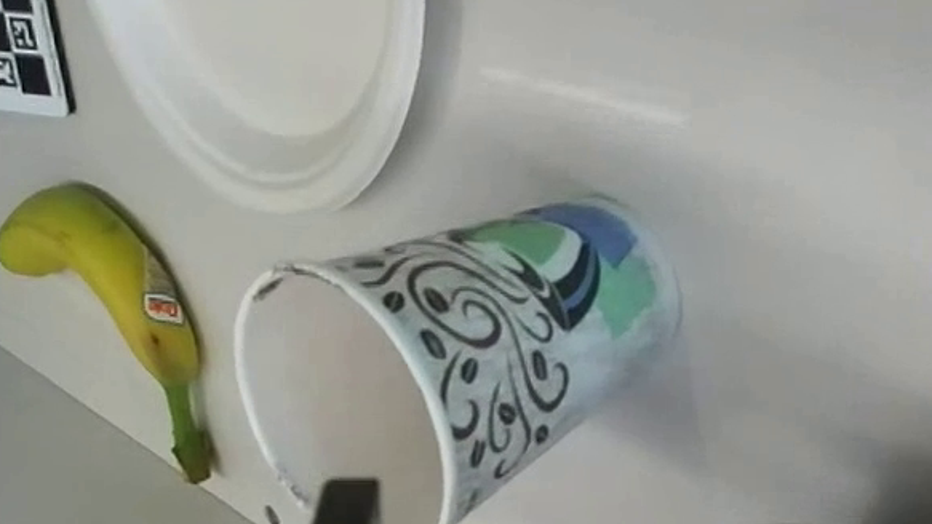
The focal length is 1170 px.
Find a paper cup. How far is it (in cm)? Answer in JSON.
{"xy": [437, 349], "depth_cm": 28.2}
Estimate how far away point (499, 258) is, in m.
0.315
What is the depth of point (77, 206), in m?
0.579
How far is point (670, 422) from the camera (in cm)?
38.2
